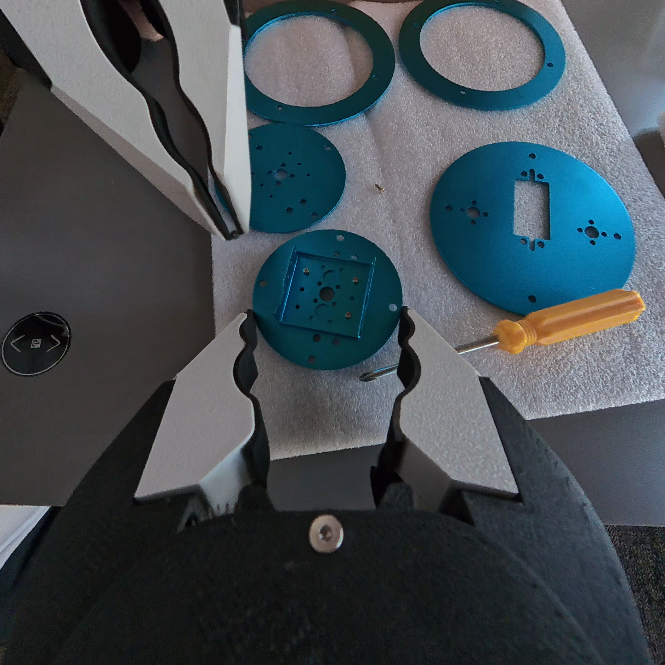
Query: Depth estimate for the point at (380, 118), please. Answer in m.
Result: 0.193
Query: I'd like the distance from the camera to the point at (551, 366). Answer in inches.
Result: 6.0
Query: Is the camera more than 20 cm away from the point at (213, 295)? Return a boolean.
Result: false
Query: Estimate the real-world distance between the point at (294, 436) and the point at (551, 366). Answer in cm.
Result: 13.9
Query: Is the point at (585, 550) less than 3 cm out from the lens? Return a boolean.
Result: false
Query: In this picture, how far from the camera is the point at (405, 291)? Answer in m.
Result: 0.161
